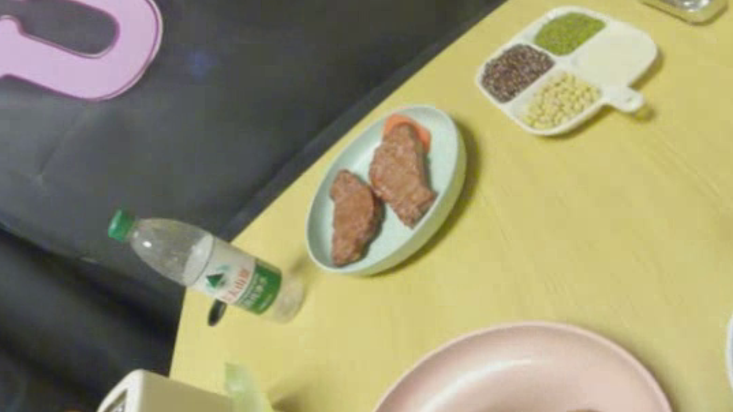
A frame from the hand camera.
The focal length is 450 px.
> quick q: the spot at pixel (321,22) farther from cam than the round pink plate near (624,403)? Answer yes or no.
yes
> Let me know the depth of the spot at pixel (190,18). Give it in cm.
about 60.8 centimetres
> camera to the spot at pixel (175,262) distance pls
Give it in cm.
about 40.9 centimetres
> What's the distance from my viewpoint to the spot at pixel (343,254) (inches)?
about 17.6 inches
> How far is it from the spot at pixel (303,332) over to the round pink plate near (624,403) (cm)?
about 34.1 centimetres
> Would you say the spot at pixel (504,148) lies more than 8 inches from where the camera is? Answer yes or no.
yes
